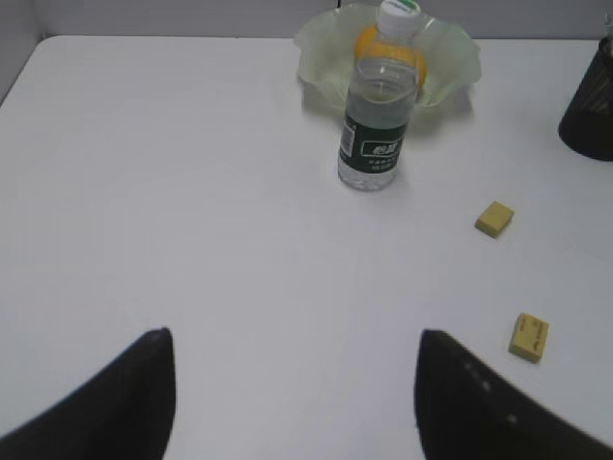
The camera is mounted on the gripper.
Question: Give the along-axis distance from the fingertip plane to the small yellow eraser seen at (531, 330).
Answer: 23.6 cm forward.

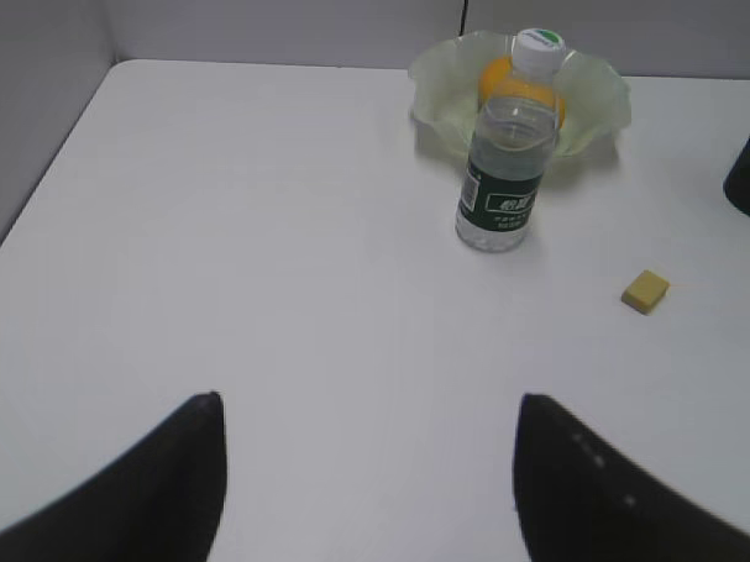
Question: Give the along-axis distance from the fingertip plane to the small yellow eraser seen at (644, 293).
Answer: 32.4 cm forward.

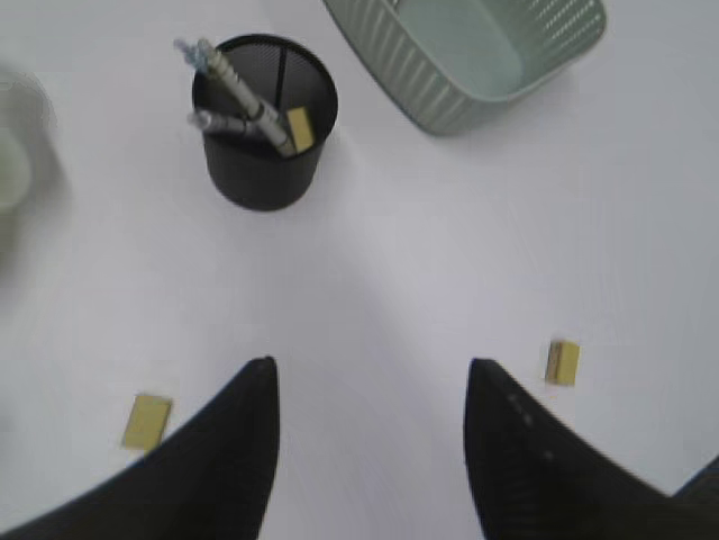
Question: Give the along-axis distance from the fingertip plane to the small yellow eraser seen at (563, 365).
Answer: 25.5 cm forward.

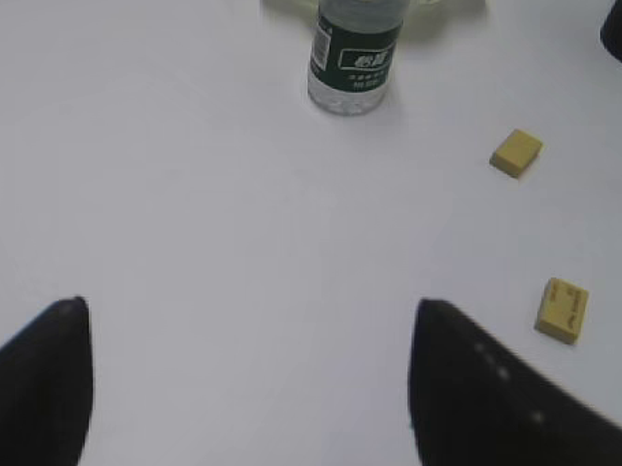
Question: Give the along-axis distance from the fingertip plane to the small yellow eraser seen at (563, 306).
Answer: 22.8 cm forward.

